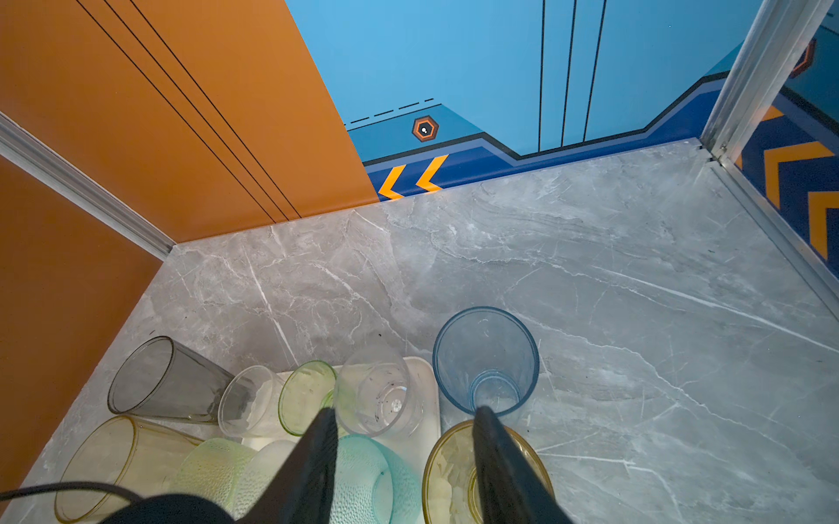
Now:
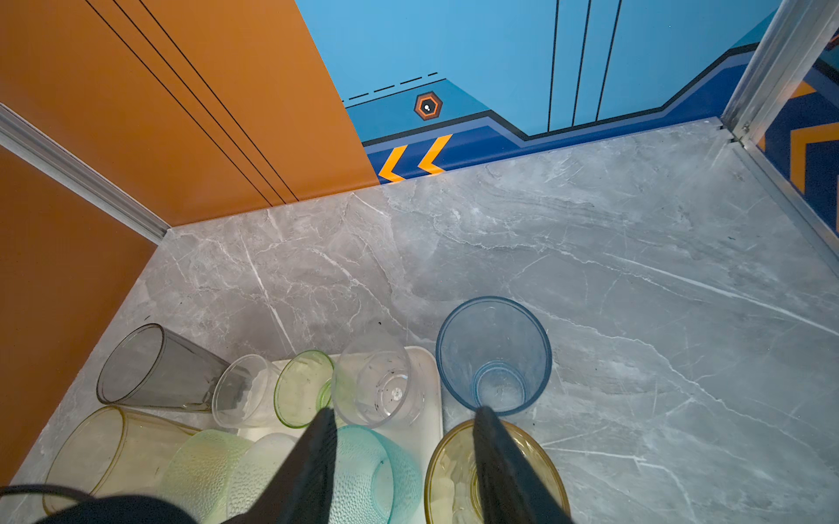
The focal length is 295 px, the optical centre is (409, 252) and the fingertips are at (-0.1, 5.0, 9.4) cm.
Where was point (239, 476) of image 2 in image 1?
[245, 482]
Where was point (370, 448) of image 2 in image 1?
[370, 459]
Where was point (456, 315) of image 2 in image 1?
[451, 325]
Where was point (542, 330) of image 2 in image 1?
[532, 339]
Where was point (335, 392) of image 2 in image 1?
[337, 401]
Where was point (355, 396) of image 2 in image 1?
[356, 407]
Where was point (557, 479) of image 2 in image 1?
[550, 484]
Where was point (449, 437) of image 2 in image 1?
[446, 437]
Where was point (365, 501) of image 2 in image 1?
[366, 512]
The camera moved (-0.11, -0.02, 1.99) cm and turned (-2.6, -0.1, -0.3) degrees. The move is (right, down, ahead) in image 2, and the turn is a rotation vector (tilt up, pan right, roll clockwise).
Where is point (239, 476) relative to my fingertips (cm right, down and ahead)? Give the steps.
Match in image 1: (245, 482)
Lens distortion: small
Corrected for the turn = (245, 482) rotated by (2.6, 0.1, 0.3) degrees = (250, 460)
Disparity in y = 460 − 476 = -16 px
Pixels from centre = 460 − 252 = 208 px
Depth = (focal length × move down − pixels from centre × move ahead) / disparity = (295 × (-0.02) − 208 × 1.99) / (-16) = (-5.9 − 413.92) / (-16) = -419.82 / (-16) = 26.2 cm
Right of the camera ≈ -15.1 cm
Down from the camera ≈ 18.6 cm
Offset = (right, down, depth) − fingertips = (-15.1, 18.6, 26.2) − (-0.1, 5.0, 9.4) = (-15.0, 13.6, 16.8) cm
Is that point where the fingertips would close? no
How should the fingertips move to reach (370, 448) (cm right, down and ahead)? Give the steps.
Match in image 1: (370, 459)
Lens distortion: small
Corrected for the turn = (370, 459) rotated by (2.6, 0.1, 0.3) degrees = (371, 439)
Disparity in y = 439 − 448 = -9 px, too small to triangulate
Estimated depth ≈ 22.9 cm
Right of the camera ≈ -3.0 cm
Down from the camera ≈ 14.3 cm
Offset = (right, down, depth) − fingertips = (-3.0, 14.3, 22.9) − (-0.1, 5.0, 9.4) = (-2.9, 9.3, 13.5) cm
Is that point where the fingertips would close? no
